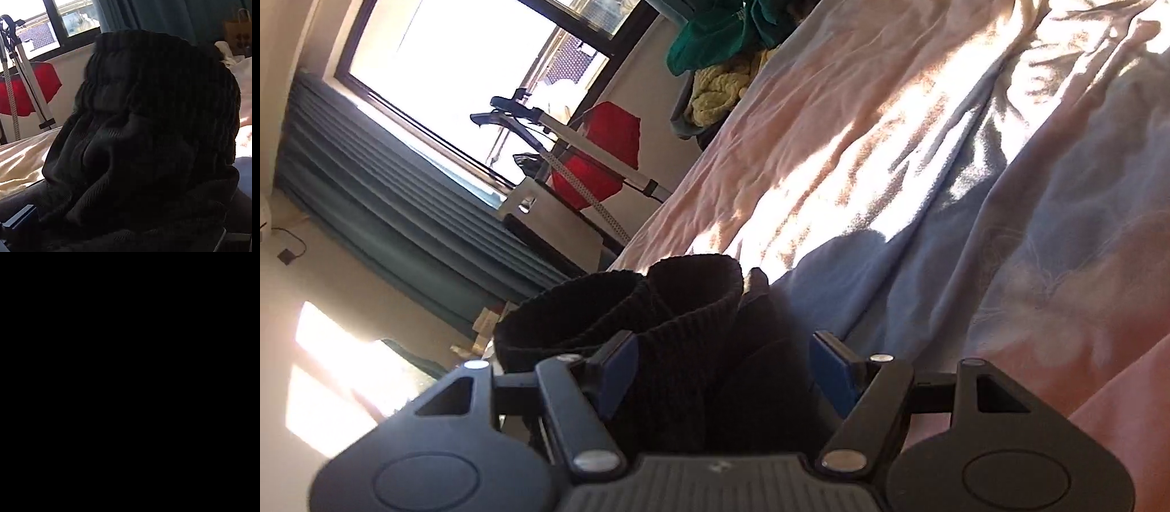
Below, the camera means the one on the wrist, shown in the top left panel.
**Question:** Depth to the garment steamer at [30, 76], please.
**Answer:** 1.15 m.

**Question:** Depth to the brown paper bag at [244, 29], please.
**Answer:** 1.54 m.

**Question:** Depth to the black ribbed garment at [153, 129], please.
**Answer:** 0.12 m.

**Question:** Depth to point [164, 187], please.
**Answer:** 0.12 m.

**Question:** Depth to point [167, 59], please.
**Answer:** 0.12 m.

**Question:** Depth to point [73, 27], please.
**Answer:** 1.79 m.

**Question:** Which is closest to the camera between point [8, 158] and point [178, 7]?
**Answer:** Point [8, 158].

